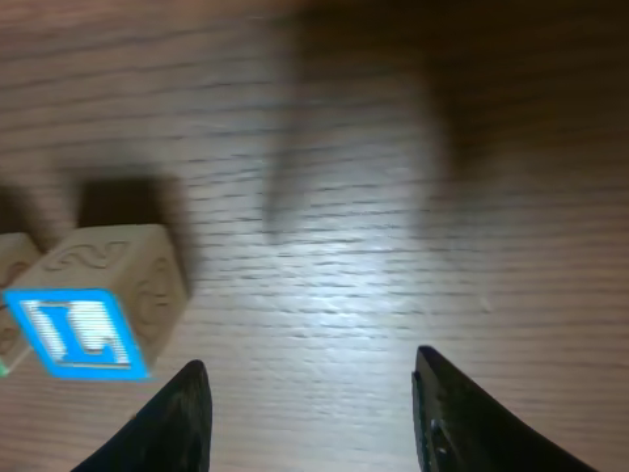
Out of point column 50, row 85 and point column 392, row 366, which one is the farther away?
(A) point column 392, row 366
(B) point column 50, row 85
A
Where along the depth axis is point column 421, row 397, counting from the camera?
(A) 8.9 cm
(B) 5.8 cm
A
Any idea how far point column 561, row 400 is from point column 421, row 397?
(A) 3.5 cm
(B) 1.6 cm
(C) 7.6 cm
C
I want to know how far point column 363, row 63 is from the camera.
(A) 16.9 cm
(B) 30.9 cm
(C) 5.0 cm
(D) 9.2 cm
D
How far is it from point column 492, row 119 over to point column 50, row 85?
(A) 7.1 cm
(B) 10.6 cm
B
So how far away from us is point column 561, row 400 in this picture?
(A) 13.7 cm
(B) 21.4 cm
A
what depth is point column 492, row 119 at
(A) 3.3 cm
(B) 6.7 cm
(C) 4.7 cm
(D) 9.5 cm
D
